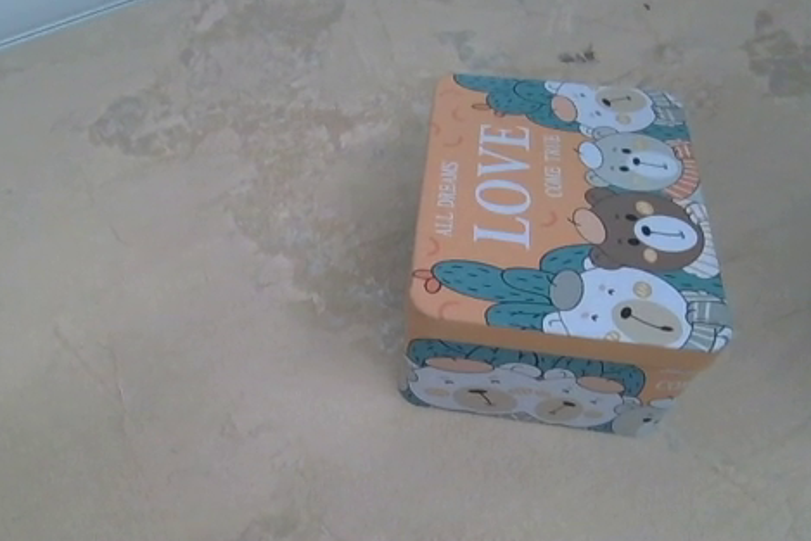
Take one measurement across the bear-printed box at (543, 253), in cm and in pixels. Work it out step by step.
Real size ≈ 12.9 cm
Opposite edges: (416, 241), (720, 270)
Size in pixels = √((720 - 416)² + (270 - 241)²) = 305 px
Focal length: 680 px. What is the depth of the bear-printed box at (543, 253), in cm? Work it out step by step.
Depth = focal length · real size / size in pixels = 680 · 12.9 / 305 = 28.8 cm
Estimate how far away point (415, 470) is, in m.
0.314
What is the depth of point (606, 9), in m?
0.541
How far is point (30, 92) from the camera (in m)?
0.492
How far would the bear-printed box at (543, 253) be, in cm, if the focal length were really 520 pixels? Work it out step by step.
Depth = focal length · real size / size in pixels = 520 · 12.9 / 305 = 22.0 cm
